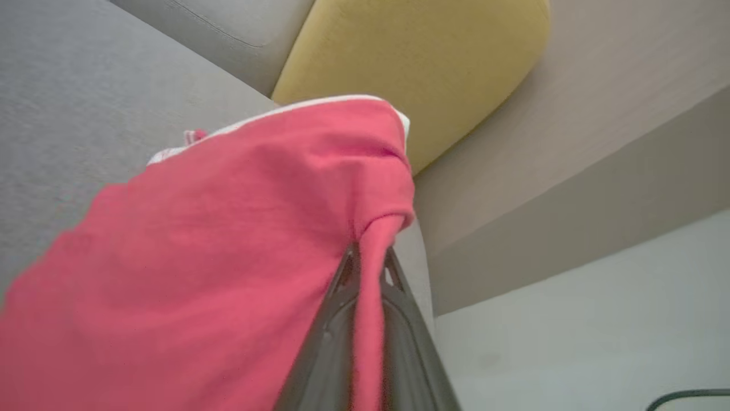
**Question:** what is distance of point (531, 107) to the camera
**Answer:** 0.439 m

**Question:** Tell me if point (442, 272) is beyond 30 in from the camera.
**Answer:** nope

